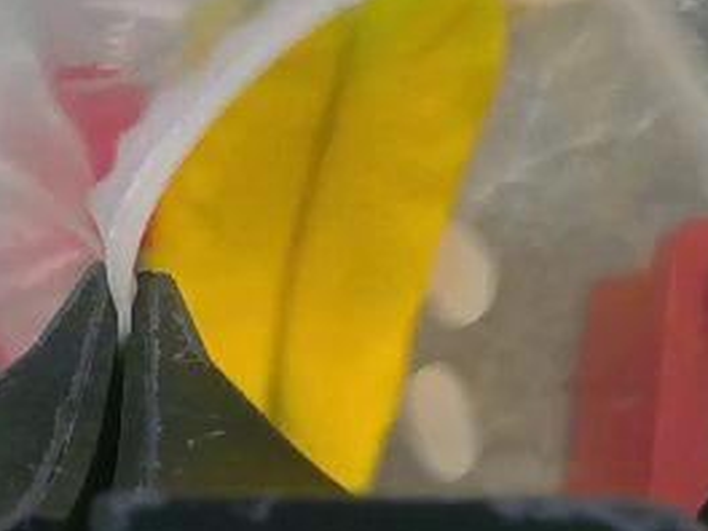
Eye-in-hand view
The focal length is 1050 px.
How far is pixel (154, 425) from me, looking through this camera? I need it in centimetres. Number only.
8.8
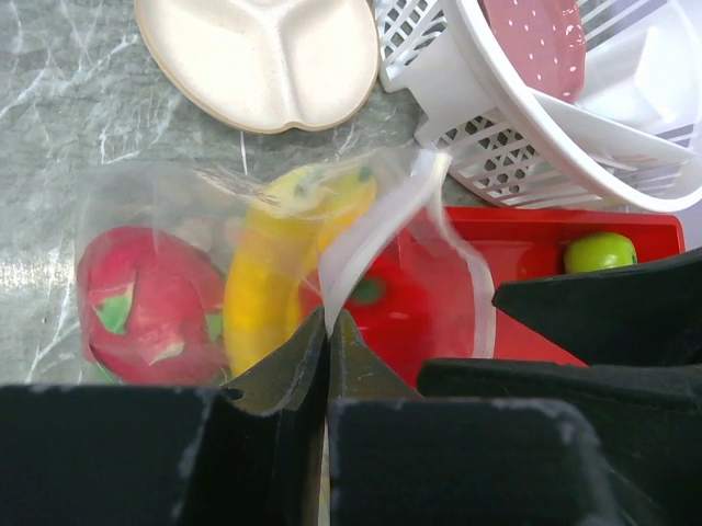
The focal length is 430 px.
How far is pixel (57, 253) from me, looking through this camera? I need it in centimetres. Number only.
30.6
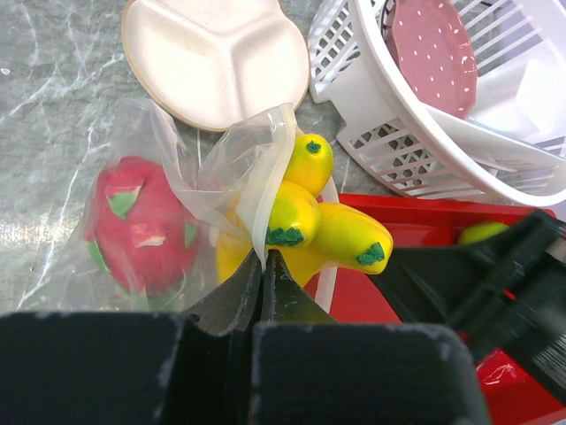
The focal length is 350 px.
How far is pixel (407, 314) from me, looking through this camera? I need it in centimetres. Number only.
22.1
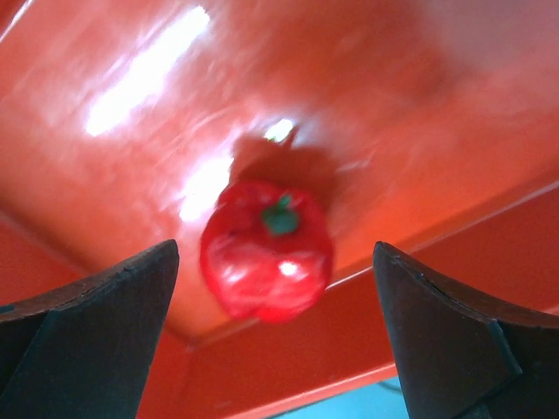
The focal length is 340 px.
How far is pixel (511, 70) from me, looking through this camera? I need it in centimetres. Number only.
17.4
